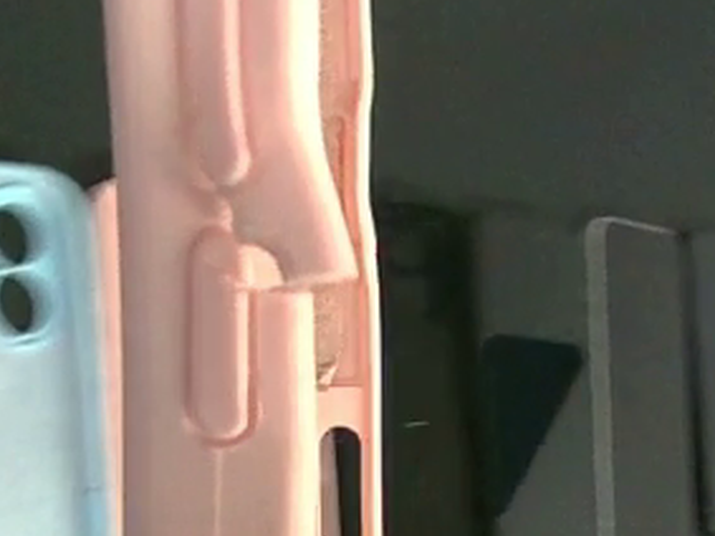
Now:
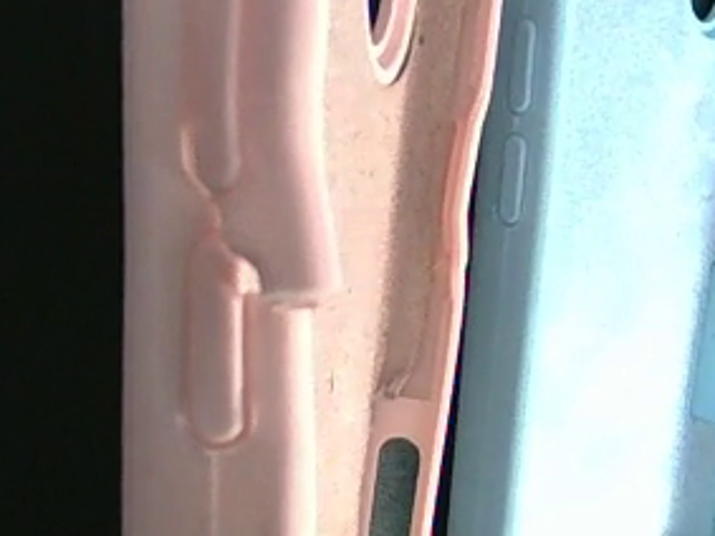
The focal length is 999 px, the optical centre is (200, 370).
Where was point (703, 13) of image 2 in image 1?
[21, 330]
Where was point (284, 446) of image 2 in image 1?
moved
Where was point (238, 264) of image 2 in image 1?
moved
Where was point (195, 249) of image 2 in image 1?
moved
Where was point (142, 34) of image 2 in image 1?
moved
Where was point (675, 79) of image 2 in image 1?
out of view
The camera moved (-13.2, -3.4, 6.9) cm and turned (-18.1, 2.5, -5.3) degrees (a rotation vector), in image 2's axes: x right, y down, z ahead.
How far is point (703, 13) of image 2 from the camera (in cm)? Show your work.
Same point in image 1: (21, 330)
Lens distortion: small
Without the rotation = (21, 330) rotated by (18.1, -2.5, 5.3) degrees = (-18, -23)
Parallax in x = -18 - 703 = -721 px
Pixels from centre = -18 - 200 = -218 px
Depth = (focal length · move right - pixels from centre · move ahead) / parallax = (999 · (-13.2) - (-218) · 6.9) / (-721) = (-13186.8 - (-1504.2)) / (-721) = -11682.6 / (-721) = 16.2 cm
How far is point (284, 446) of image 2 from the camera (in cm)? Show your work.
Same point in image 1: it moved, so can't triangulate
Depth ≈ 6.3 cm
